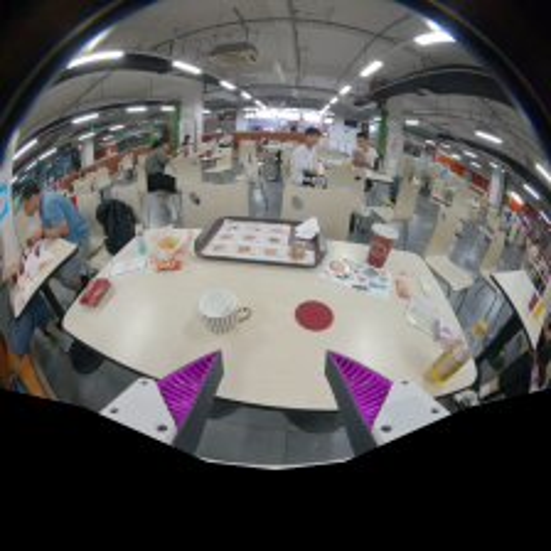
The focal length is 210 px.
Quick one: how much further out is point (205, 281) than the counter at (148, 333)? 0.153 m
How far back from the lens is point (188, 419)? 0.069 m
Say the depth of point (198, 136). 5.478 m
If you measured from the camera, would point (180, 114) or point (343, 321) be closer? point (343, 321)
